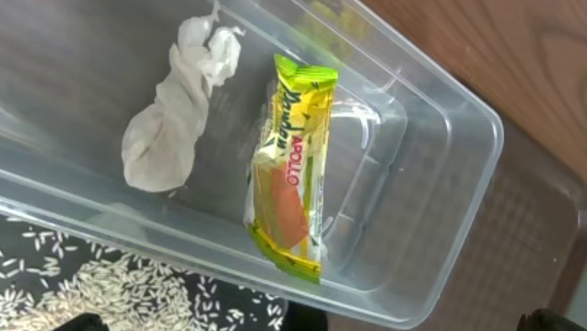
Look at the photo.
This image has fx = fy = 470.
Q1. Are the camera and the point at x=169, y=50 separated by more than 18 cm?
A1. Yes

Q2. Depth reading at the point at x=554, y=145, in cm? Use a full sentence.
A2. The image puts the point at x=554, y=145 at a depth of 45.6 cm.

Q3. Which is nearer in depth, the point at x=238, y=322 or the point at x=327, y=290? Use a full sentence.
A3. Between the point at x=238, y=322 and the point at x=327, y=290, the one closer to the camera is the point at x=327, y=290.

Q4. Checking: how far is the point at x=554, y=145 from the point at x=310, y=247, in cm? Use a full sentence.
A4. The actual distance between the point at x=554, y=145 and the point at x=310, y=247 is close to 33.0 cm.

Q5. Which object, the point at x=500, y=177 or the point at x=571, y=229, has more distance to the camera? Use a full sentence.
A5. Between the point at x=500, y=177 and the point at x=571, y=229, the object deeper in the scene is the point at x=571, y=229.

